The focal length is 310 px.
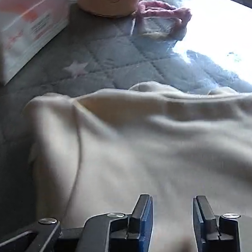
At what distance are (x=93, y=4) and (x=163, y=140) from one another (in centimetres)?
22.9

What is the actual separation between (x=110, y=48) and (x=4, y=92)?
129mm

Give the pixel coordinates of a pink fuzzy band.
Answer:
(166, 11)

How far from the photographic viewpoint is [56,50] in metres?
0.313

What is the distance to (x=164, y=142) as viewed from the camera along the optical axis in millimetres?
217

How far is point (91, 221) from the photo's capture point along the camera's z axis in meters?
0.100

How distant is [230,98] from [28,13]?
19.5 centimetres

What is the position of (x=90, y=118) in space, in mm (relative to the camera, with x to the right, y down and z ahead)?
(-25, -5, 213)

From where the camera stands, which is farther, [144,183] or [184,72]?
[184,72]

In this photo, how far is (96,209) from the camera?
16.5cm

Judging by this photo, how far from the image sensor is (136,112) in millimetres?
229

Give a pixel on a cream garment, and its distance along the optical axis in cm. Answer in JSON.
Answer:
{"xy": [191, 147], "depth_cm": 21.4}

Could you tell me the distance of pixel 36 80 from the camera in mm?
274

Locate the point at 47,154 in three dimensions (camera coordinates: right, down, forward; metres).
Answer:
(-0.047, 0.017, 0.180)

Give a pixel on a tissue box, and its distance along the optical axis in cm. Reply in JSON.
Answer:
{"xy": [12, 30], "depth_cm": 23.9}

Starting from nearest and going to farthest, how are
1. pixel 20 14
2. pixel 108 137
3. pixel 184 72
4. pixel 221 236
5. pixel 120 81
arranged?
1. pixel 221 236
2. pixel 108 137
3. pixel 20 14
4. pixel 120 81
5. pixel 184 72

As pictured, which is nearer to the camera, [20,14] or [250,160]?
[250,160]

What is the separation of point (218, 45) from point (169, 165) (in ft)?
0.778

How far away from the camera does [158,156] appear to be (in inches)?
8.19

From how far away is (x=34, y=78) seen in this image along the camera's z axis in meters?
0.276
